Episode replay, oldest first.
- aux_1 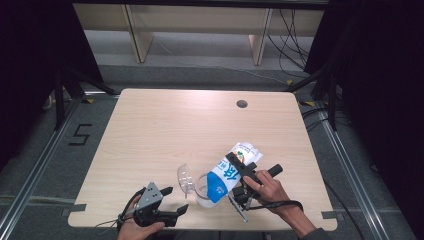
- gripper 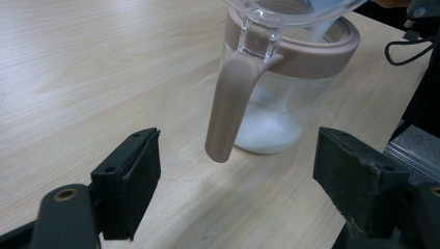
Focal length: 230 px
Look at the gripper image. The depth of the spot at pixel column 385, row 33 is 38.9 cm.
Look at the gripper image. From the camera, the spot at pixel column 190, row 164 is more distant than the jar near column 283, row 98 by 3.0 cm.
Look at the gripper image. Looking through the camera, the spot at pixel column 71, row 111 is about 18.4 cm away.
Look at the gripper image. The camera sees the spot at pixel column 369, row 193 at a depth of 6.7 cm.
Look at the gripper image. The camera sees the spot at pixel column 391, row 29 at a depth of 40.3 cm.
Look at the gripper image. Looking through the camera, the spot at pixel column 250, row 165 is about 17.3 cm away.
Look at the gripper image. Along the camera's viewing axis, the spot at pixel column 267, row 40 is 10.2 cm out.
